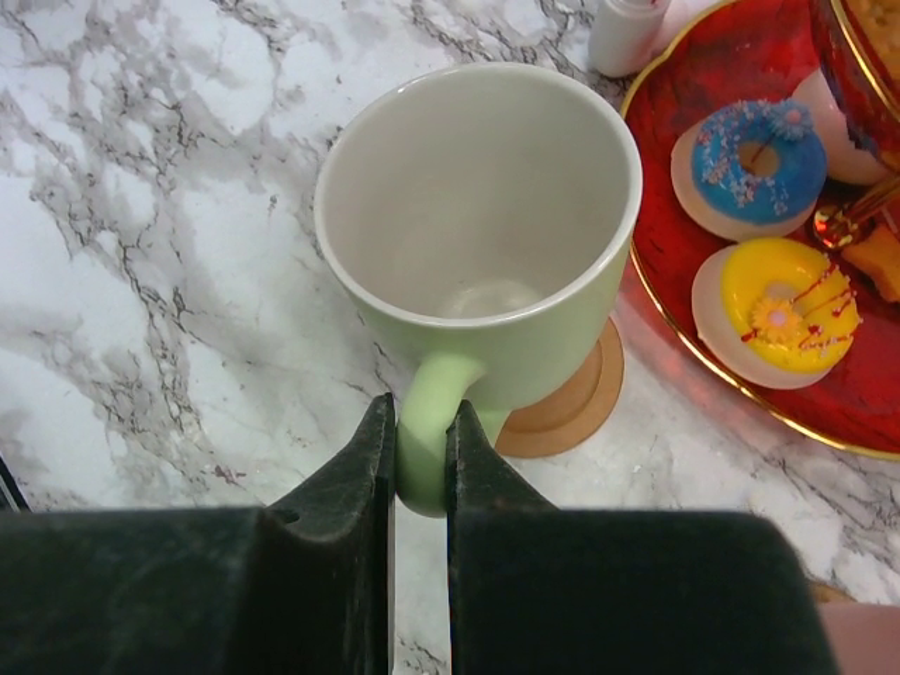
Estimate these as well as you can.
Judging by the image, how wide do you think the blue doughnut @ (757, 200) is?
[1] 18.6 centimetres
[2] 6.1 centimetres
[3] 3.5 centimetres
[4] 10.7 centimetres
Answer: 2
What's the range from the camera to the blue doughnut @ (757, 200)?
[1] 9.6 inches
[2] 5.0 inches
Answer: 1
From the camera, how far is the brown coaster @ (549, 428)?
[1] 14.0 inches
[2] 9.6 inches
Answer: 2
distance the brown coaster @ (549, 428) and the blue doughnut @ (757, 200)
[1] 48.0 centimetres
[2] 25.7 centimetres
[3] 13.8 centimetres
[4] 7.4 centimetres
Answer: 3
